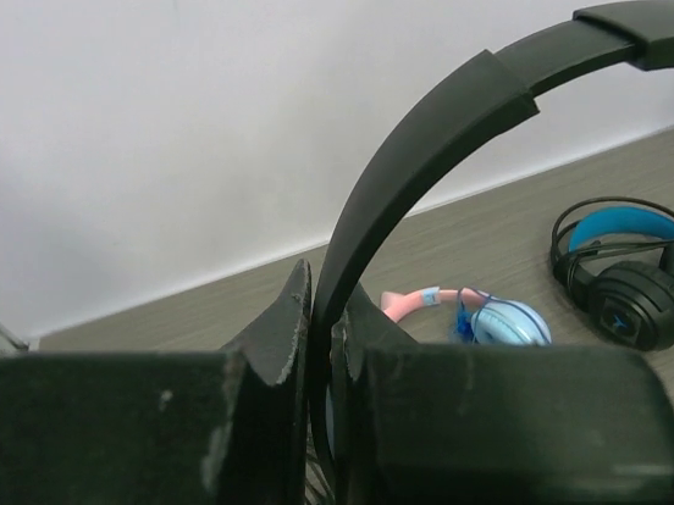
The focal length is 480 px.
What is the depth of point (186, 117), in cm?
54.9
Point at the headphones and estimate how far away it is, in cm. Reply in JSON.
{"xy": [648, 306], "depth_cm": 48.8}
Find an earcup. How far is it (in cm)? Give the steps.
Position in the image: (502, 321)
Edges: (471, 320), (545, 323)
Size in the image = sqrt((545 - 471)**2 + (323 - 320)**2) = 74 px
Real size ~ 7.7 cm
Depth = focal length * real size / size in the image = 480 * 7.7 / 74 = 49.9 cm
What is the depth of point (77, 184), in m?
0.561
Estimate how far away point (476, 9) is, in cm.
57.1
